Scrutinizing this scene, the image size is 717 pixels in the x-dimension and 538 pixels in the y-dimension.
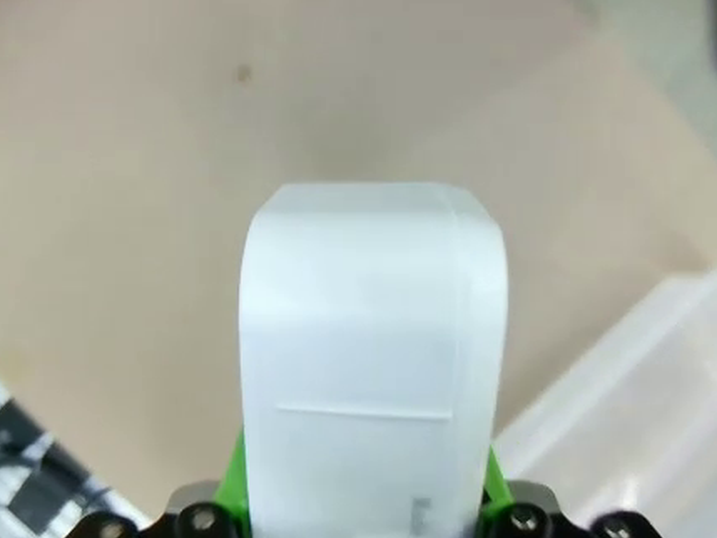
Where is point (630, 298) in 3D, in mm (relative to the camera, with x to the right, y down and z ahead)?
(240, 25, 499)

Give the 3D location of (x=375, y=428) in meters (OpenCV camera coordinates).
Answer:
(0.003, 0.027, 0.100)

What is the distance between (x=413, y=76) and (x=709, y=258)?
1.033ft

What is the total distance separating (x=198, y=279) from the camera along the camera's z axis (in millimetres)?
488

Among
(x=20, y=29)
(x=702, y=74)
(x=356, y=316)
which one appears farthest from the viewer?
(x=702, y=74)

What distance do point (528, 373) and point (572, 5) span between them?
31.9 centimetres

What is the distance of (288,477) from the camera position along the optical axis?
0.10 meters

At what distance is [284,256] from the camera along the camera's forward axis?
9.9cm

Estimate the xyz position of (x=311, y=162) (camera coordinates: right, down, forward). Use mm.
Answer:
(-37, -85, 479)

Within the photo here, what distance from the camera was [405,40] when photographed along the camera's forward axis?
0.47 meters

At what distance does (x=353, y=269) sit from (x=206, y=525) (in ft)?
0.17

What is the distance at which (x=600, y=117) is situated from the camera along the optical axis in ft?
1.58

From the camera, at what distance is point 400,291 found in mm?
96

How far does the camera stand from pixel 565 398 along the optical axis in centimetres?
44.1

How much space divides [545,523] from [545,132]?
43.2 centimetres

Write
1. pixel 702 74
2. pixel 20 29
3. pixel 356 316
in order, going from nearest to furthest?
1. pixel 356 316
2. pixel 20 29
3. pixel 702 74

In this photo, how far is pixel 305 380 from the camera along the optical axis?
3.88 inches

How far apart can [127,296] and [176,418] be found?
0.11 metres

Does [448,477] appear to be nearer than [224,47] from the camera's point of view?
Yes

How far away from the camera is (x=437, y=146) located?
48.0cm

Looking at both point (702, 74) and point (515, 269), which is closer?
point (515, 269)

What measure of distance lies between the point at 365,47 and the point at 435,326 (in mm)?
419
